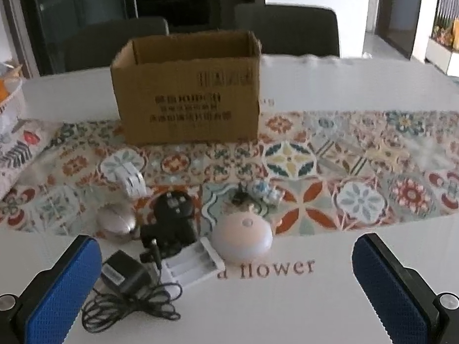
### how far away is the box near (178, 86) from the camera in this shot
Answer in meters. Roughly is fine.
0.46m

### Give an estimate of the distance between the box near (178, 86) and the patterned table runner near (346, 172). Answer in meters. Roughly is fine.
0.30m

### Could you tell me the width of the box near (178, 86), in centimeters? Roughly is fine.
23cm

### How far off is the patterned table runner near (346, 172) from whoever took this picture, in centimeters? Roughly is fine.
46cm

